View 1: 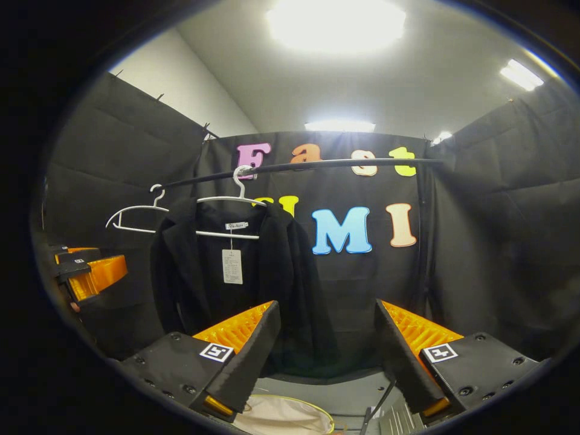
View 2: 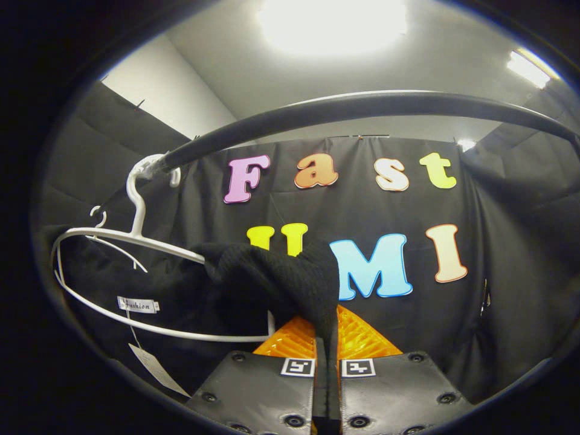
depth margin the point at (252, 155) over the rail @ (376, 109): 44.3 in.
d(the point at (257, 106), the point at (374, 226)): 95.7 in.
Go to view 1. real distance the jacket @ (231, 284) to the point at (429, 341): 17.5 in.
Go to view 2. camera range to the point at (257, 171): 44.2 in.
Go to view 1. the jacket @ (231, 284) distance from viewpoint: 17.1 in.
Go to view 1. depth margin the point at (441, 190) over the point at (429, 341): 32.5 in.
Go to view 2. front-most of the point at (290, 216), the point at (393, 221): The point at (393, 221).
